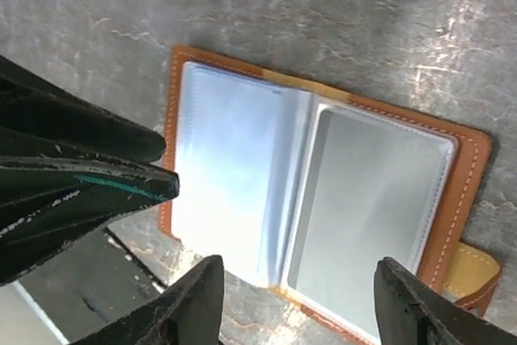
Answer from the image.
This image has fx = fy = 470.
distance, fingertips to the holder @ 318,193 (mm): 60
